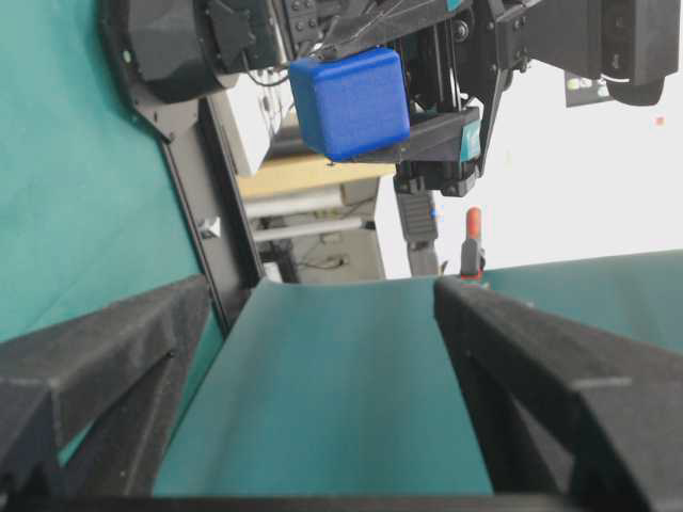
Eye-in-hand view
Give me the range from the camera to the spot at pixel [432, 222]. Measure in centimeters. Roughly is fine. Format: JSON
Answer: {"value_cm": 235}
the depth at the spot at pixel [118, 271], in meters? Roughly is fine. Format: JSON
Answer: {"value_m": 0.65}
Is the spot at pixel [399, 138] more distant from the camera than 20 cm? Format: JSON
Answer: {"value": true}
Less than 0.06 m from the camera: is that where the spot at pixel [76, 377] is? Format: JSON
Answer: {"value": false}
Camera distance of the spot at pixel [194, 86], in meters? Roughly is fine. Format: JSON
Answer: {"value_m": 0.70}
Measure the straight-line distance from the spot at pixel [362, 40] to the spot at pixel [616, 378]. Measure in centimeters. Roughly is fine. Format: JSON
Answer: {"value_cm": 23}
